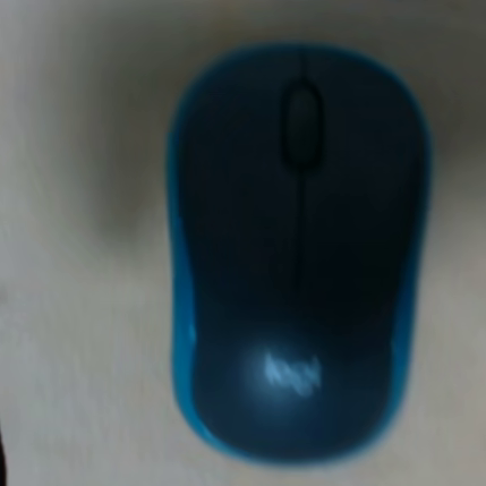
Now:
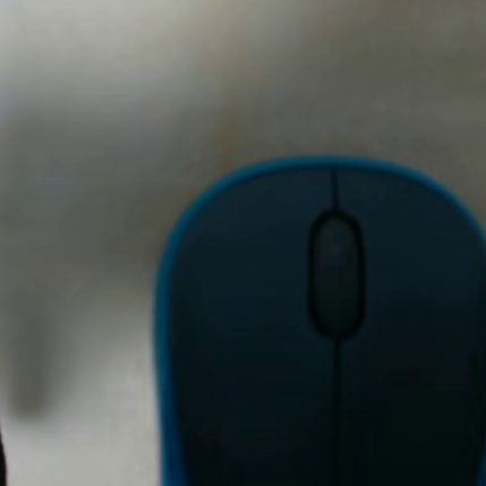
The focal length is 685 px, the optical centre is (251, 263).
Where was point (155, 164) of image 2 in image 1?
[169, 64]
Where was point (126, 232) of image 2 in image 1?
[145, 119]
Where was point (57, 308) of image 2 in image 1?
[90, 179]
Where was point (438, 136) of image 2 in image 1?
[394, 45]
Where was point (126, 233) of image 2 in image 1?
[145, 120]
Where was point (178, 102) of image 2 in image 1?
[188, 13]
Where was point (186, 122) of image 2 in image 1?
[194, 30]
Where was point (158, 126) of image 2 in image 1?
[171, 32]
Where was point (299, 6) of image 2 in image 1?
out of view
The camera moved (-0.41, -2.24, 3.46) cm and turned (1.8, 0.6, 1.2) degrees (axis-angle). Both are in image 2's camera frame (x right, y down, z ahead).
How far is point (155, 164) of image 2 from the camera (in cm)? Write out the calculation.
Match in image 1: (169, 64)
Lens distortion: small
Corrected for the turn = (169, 64) rotated by (-1.8, -0.6, -1.2) degrees = (159, 89)
Disparity in y = 89 - 164 = -75 px
Pixels from centre = 89 - 263 = -174 px
Depth = (focal length × move down - pixels from centre × move ahead) / disparity = (685 × (-2.24) - (-174) × 3.46) / (-75) = (-1534.4 - (-602.04)) / (-75) = -932.36 / (-75) = 12.4 cm
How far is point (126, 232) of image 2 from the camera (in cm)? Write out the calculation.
Match in image 1: (145, 119)
Lens distortion: small
Corrected for the turn = (145, 119) rotated by (-1.8, -0.6, -1.2) degrees = (136, 143)
Disparity in y = 143 - 232 = -89 px
Pixels from centre = 143 - 263 = -120 px
Depth = (focal length × move down - pixels from centre × move ahead) / disparity = (685 × (-2.24) - (-120) × 3.46) / (-89) = (-1534.4 - (-415.2)) / (-89) = -1119.2 / (-89) = 12.6 cm
